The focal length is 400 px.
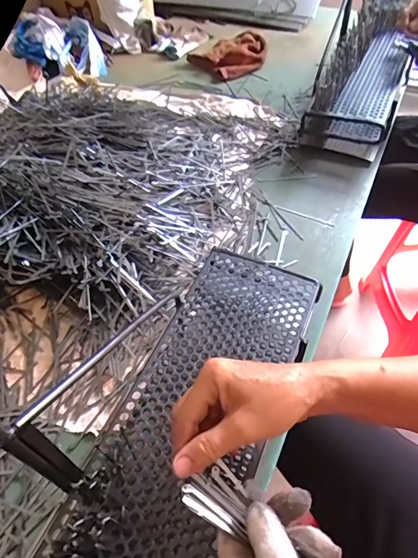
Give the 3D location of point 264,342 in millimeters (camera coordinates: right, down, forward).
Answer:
(61, 70, 433)

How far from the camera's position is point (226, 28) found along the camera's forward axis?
125.1cm

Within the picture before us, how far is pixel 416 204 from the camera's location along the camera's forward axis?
84.2 centimetres

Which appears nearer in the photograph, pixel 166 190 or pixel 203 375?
pixel 203 375

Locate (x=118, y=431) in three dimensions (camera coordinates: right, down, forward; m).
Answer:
(-0.086, 0.144, 0.375)

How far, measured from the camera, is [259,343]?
17.05 inches

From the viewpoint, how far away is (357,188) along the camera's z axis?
725mm

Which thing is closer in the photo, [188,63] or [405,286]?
[188,63]

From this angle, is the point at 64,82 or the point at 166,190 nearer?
the point at 166,190

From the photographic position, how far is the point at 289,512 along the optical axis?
11.20 inches

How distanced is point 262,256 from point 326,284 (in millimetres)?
110

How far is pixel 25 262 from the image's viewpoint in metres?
0.550

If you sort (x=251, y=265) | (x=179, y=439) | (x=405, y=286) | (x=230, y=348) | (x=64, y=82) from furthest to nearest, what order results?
(x=405, y=286)
(x=64, y=82)
(x=251, y=265)
(x=230, y=348)
(x=179, y=439)

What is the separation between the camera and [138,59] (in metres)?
1.082

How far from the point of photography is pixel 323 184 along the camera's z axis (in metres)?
0.733

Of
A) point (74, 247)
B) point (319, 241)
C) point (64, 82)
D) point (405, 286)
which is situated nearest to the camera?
point (74, 247)

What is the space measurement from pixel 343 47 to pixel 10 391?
0.884 meters

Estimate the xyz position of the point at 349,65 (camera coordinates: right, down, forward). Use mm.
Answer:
(282, -429, 799)

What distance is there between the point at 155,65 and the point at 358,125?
61.0 cm

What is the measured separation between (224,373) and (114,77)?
40.40 inches

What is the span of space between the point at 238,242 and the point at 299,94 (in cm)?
52.8

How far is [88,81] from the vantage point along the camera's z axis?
0.958m

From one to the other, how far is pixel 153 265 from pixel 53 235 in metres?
0.150
